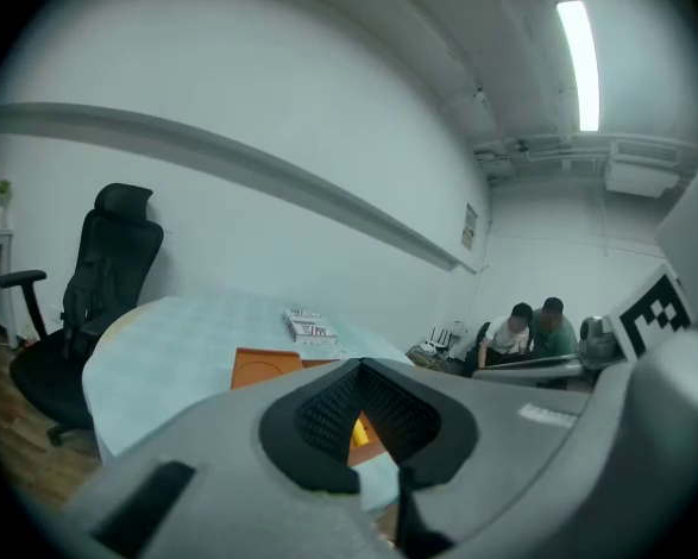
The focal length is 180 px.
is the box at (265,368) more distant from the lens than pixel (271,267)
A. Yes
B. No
B
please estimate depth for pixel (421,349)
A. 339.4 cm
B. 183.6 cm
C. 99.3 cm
B
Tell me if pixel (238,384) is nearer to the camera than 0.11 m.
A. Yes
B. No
B
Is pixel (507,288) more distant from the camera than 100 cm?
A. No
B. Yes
B
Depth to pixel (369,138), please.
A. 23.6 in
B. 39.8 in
B
